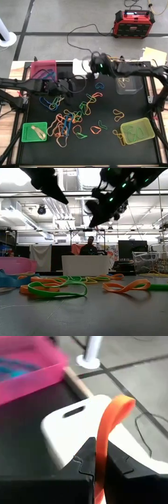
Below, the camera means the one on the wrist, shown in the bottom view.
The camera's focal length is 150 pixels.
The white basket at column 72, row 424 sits 299 mm from the camera.
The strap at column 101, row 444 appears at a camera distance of 81 mm.
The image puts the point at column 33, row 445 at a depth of 301 mm.
